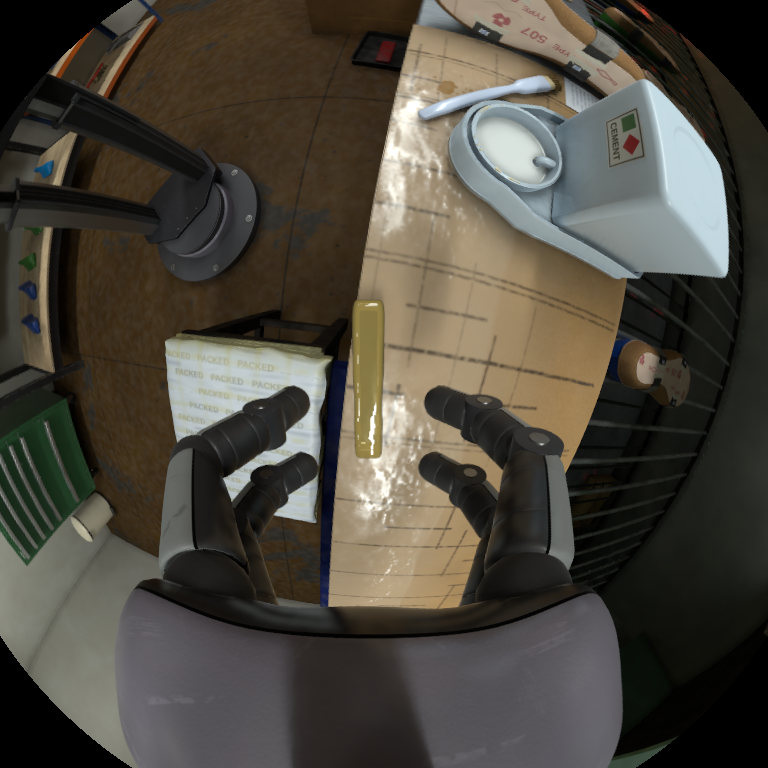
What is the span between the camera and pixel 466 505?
0.351 feet

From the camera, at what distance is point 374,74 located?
0.601 metres

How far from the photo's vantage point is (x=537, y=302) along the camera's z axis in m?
0.192

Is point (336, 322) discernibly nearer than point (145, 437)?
Yes

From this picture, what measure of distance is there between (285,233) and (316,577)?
1.909 metres

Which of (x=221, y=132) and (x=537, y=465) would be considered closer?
(x=537, y=465)

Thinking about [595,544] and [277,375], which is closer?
[277,375]

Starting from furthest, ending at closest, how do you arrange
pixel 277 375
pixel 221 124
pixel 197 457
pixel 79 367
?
1. pixel 79 367
2. pixel 221 124
3. pixel 277 375
4. pixel 197 457

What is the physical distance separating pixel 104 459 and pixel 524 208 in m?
2.298

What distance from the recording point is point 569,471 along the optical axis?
749mm

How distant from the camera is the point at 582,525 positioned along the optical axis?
0.821m

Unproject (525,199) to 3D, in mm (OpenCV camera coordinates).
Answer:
(98, -127, 144)

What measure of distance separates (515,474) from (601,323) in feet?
0.756

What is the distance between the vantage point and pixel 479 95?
123mm

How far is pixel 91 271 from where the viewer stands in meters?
0.762

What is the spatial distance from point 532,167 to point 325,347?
15.75 inches

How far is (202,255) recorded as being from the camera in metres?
0.781

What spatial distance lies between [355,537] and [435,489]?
4.13 inches

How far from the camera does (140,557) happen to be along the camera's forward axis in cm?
138.9

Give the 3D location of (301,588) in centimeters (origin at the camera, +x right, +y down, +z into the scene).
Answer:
(-58.4, 144.7, 152.6)

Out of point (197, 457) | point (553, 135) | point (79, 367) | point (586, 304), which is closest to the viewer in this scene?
point (197, 457)

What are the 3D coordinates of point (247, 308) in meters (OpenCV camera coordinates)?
(-0.507, -0.280, 0.917)

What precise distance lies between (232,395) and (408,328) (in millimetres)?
356
